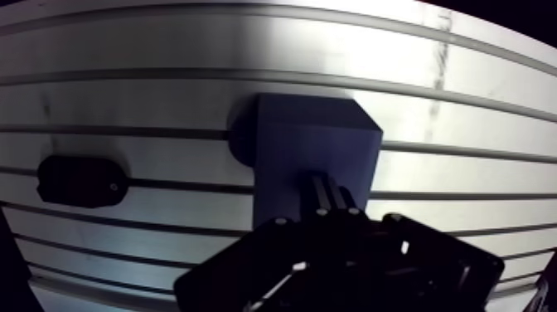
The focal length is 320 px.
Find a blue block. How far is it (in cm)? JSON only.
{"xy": [320, 135], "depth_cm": 17.9}
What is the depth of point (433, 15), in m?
0.208
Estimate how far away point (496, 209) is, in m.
0.291
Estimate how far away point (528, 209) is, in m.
0.293
